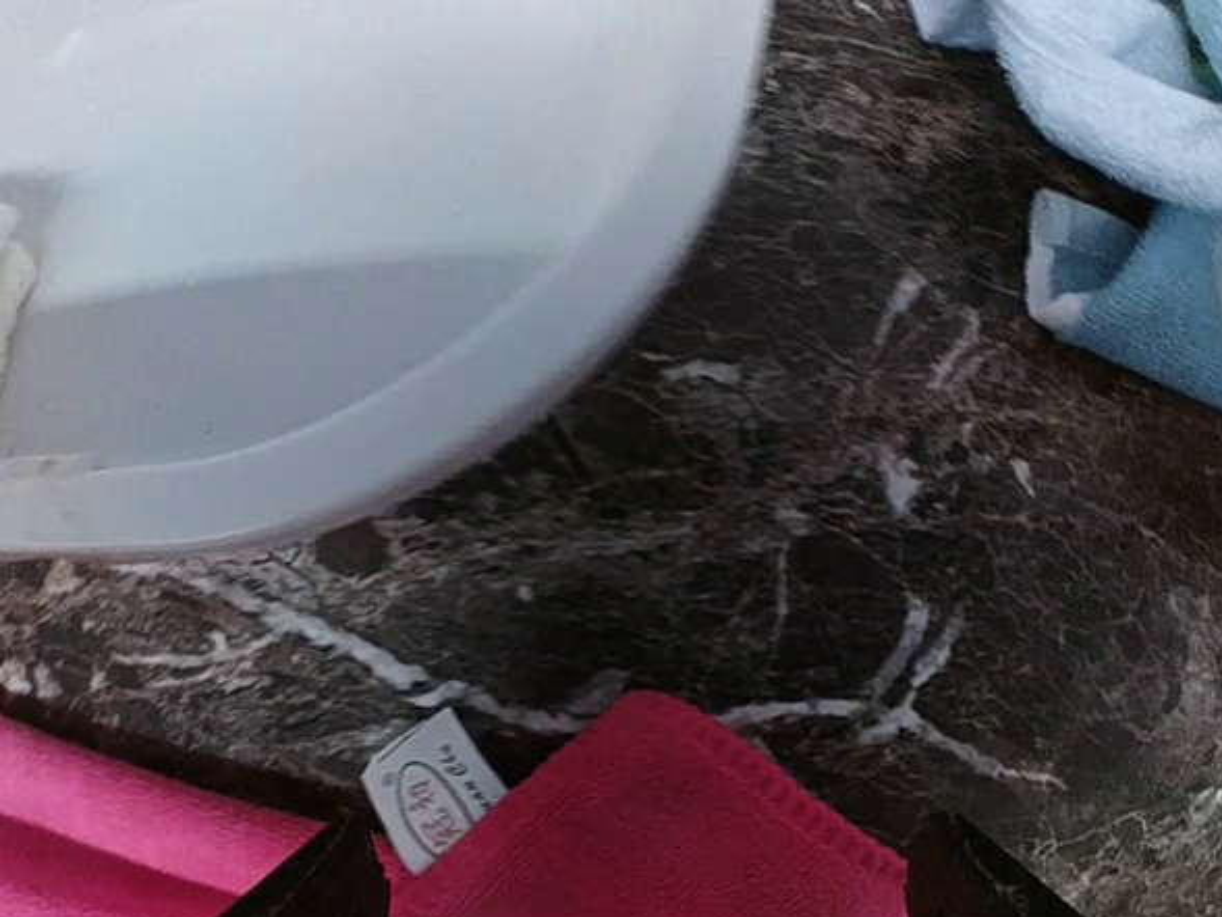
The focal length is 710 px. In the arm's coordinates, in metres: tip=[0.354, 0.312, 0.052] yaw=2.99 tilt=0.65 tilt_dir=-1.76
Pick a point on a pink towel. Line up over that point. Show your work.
Pink towel: at (660, 862)
Where the gripper would land: (645, 826)
Gap right in the picture ~ 0.002 m
Gap up in the picture ~ -0.007 m
Picture right, in the arm's axes = (cos(yaw), sin(yaw)) = (cos(2.99), sin(2.99)) = (-0.989, 0.151)
Picture up, in the arm's axes = (-sin(yaw), cos(yaw)) = (-0.151, -0.989)
Move = gap right * picture right + gap up * picture up = 0.002 * (-0.989, 0.151) + (-0.007) * (-0.151, -0.989) = (-0.001, 0.007) m
Target = tip + move = (0.354, 0.312) + (-0.001, 0.007) = (0.353, 0.319) m
Length of the move = sqrt((-0.001)**2 + 0.007**2) = 0.007 m
Lined up already (within 0.02 m)? 0.007 < 0.02, so yes
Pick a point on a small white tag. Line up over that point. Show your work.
Small white tag: at (430, 787)
Where the gripper would land: (645, 826)
Gap right in the picture ~ -0.041 m
Gap up in the picture ~ 0.004 m
Picture right, in the arm's axes = (cos(yaw), sin(yaw)) = (cos(2.99), sin(2.99)) = (-0.989, 0.151)
Picture up, in the arm's axes = (-sin(yaw), cos(yaw)) = (-0.151, -0.989)
Move = gap right * picture right + gap up * picture up = -0.041 * (-0.989, 0.151) + 0.004 * (-0.151, -0.989) = (0.040, -0.010) m
Target = tip + move = (0.354, 0.312) + (0.040, -0.010) = (0.394, 0.302) m
Length of the move = sqrt(0.040**2 + (-0.010)**2) = 0.041 m
Lined up already (within 0.02 m)? 0.041 >= 0.02, so no
